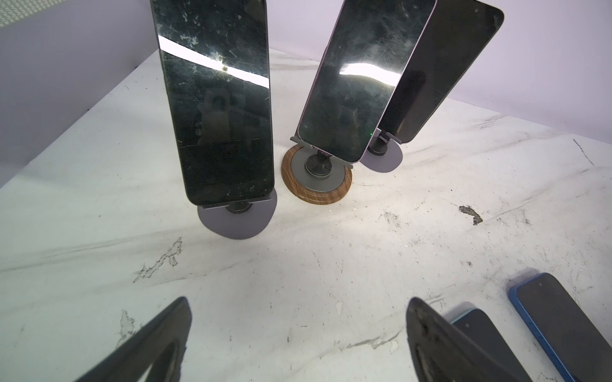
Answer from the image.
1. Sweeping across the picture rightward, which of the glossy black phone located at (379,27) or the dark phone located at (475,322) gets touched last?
the dark phone
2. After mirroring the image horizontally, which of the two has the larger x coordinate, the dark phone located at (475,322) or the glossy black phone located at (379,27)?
the glossy black phone
